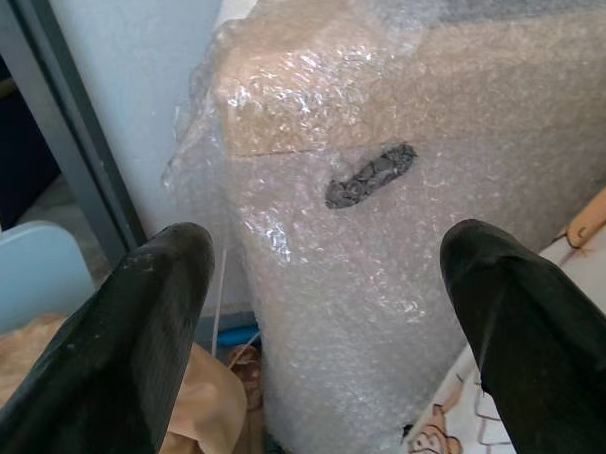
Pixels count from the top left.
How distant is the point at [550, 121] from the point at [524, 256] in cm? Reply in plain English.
Around 17.0 centimetres, point to point.
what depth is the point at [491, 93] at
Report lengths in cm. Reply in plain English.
Approximately 20.4 centimetres.
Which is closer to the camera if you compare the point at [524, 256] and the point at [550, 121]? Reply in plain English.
The point at [524, 256], by the look of it.
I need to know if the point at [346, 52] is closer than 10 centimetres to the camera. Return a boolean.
False
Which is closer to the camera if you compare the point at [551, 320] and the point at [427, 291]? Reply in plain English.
The point at [551, 320], by the look of it.
